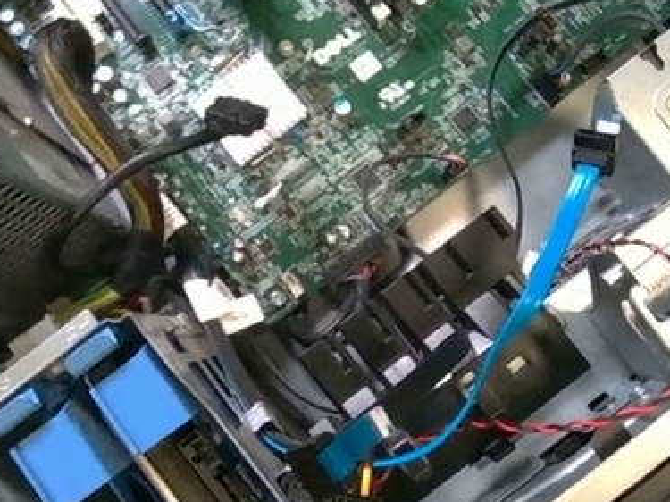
Does the surface at (x=356, y=95) lie beyond 20 centimetres of the camera? Format: JSON
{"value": true}
Check if the surface at (x=168, y=490) is closer to camera than the surface at (x=40, y=129). Format: JSON
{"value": true}
How far off is the surface at (x=636, y=501) from whoever took this picture? Report lengths in cm. Format: JSON
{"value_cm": 20.0}
Could you check which is nearer to the camera, the surface at (x=651, y=267) or the surface at (x=324, y=65)? Format: JSON
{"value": "surface at (x=651, y=267)"}
